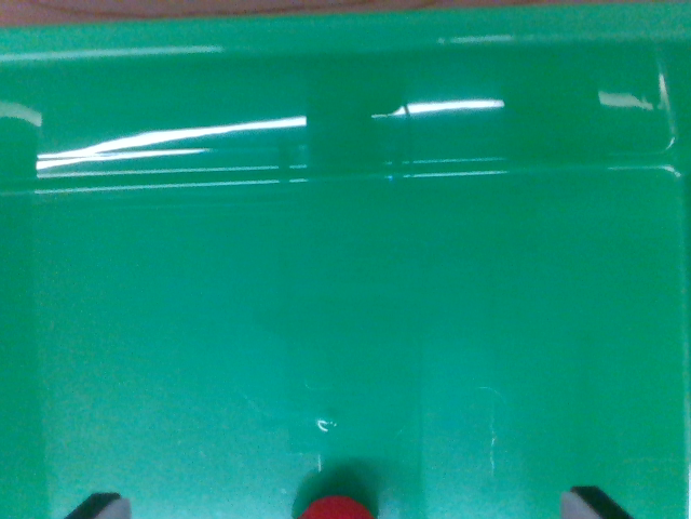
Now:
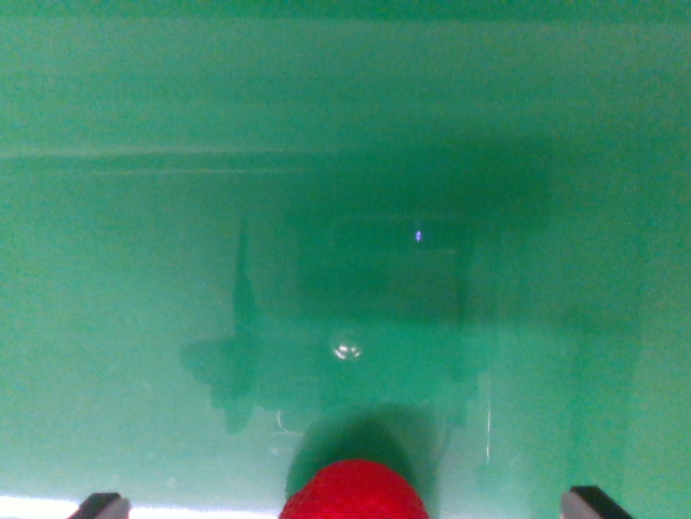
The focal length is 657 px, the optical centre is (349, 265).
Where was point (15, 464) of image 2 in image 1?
out of view
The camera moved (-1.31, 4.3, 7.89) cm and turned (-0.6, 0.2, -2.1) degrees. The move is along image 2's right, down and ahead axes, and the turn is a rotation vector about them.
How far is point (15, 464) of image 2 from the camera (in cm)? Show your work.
In image 1: out of view, so can't triangulate
Estimated depth ≈ 16.8 cm
